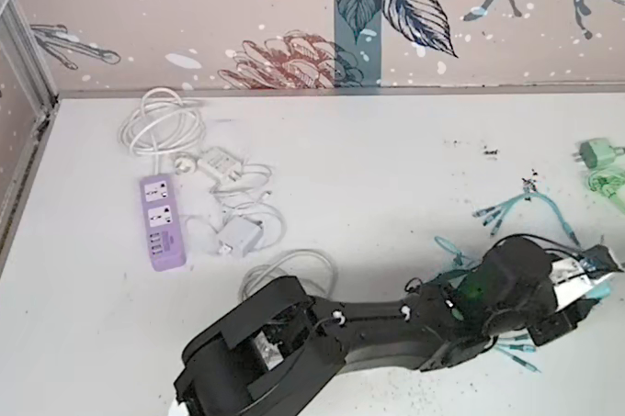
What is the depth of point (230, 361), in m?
0.542
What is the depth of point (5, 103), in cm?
116.8
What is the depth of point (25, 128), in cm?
124.6
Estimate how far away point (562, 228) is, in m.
1.055
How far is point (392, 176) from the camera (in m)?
1.124
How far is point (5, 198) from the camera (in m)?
1.153
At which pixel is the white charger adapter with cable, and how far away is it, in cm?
(244, 219), 104.8 cm
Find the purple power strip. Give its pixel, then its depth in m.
(164, 221), 1.030 m
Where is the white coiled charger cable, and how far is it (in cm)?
(172, 126), 119.1 cm
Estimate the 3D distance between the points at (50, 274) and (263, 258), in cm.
31.9
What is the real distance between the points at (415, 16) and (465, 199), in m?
0.343
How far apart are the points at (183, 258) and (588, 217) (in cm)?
64.1
